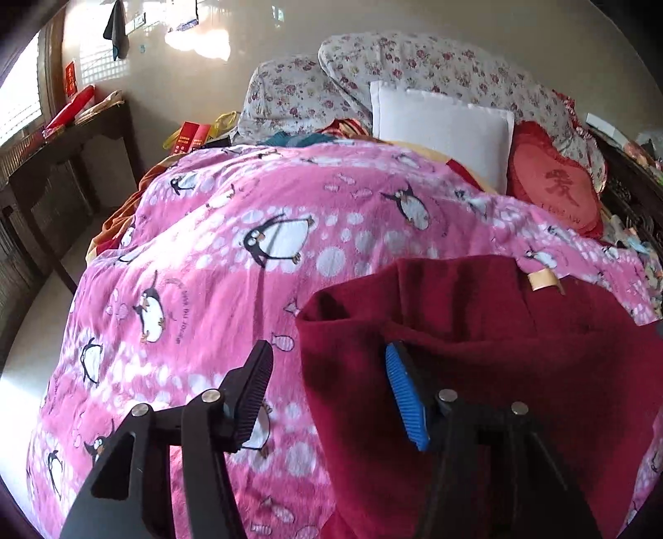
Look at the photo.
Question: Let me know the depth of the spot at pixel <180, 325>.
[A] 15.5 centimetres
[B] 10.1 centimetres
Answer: [A] 15.5 centimetres

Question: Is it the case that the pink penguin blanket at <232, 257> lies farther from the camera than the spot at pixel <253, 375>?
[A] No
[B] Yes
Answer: [B] Yes

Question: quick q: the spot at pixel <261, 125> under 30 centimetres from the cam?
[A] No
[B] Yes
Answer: [A] No

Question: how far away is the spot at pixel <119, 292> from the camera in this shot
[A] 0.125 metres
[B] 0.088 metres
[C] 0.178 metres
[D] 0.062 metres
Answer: [C] 0.178 metres

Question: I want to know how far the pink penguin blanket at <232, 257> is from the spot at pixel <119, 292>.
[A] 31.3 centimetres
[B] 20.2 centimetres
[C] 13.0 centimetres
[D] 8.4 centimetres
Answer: [C] 13.0 centimetres

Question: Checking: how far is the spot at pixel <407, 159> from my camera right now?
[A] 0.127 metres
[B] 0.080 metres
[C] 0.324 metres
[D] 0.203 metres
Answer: [C] 0.324 metres

